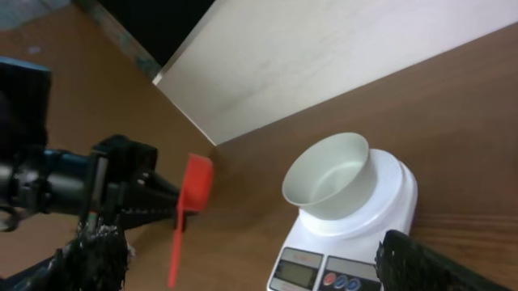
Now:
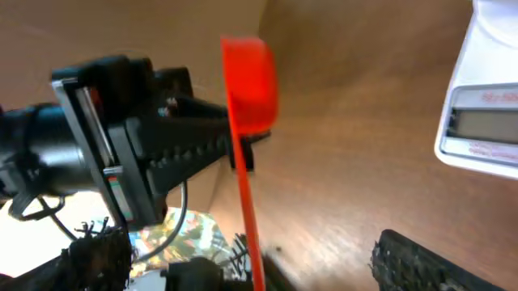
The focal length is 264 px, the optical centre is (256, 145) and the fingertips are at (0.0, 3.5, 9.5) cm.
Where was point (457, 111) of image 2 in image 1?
[282, 261]
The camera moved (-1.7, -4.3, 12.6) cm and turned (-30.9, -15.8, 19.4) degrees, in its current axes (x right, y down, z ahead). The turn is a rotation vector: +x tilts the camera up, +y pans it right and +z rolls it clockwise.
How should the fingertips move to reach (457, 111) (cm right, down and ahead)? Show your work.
Same point in image 1: (282, 261)
Lens distortion: small
Without the rotation = (282, 261) rotated by (30.9, 15.8, -19.4) degrees = (369, 88)
Disparity in x = 369 - 457 = -88 px
Pixels from centre = 369 - 256 = 113 px
Depth = (focal length * move right - pixels from centre * move ahead) / disparity = (264 * (-1.7) - 113 * 12.6) / (-88) = (-448.8 - 1423.8) / (-88) = -1872.6 / (-88) = 21.3 cm
Right of the camera: about 16.5 cm
Down from the camera: about -2.8 cm
Offset = (right, down, depth) - fingertips = (16.5, -2.8, 21.3) - (0.0, 3.5, 9.5) = (16.5, -6.3, 11.8) cm
Would closing now pinch that exact spot? no
